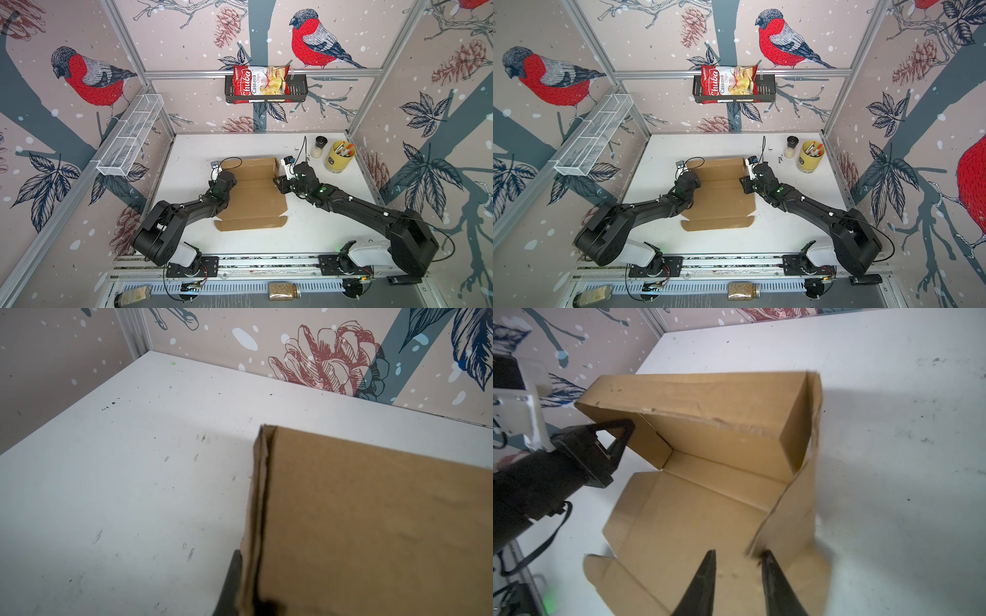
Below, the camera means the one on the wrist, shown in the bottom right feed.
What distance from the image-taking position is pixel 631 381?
201mm

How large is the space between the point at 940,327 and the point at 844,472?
264 mm

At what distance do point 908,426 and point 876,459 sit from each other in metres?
0.060

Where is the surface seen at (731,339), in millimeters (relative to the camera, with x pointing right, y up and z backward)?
(-19, 294, -450)

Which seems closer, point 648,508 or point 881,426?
point 881,426

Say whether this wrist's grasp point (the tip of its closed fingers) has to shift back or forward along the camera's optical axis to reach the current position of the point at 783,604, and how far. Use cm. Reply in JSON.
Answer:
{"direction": "back", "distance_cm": 3.4}

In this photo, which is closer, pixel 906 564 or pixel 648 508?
pixel 906 564

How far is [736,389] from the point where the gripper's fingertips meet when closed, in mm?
97

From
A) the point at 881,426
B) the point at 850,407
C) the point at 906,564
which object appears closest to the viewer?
the point at 906,564

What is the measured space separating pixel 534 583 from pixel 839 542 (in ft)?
1.845

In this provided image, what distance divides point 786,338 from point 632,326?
54.2cm

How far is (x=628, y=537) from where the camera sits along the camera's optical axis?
0.304 m

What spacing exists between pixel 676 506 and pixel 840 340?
40.6 cm

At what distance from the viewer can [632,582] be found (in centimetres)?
26.3

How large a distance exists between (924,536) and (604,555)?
46.1cm

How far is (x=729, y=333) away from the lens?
0.463 meters

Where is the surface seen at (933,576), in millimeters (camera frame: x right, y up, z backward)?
(184, -103, -163)

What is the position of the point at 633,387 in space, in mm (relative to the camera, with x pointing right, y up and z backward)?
(-118, 75, -193)

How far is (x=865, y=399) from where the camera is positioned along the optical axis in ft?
0.840

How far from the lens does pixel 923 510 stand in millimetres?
184

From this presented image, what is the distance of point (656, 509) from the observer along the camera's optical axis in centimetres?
30.4

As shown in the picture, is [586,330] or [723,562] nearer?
[723,562]

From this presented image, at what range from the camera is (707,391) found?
5.17 inches

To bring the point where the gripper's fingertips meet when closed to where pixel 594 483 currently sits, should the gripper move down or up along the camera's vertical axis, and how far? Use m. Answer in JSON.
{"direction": "up", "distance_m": 0.023}

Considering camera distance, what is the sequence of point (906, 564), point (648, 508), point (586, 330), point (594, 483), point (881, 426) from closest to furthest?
point (906, 564)
point (594, 483)
point (881, 426)
point (648, 508)
point (586, 330)

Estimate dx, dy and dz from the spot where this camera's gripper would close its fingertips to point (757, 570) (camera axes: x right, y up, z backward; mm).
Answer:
(23, -78, -120)

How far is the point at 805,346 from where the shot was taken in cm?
34.3
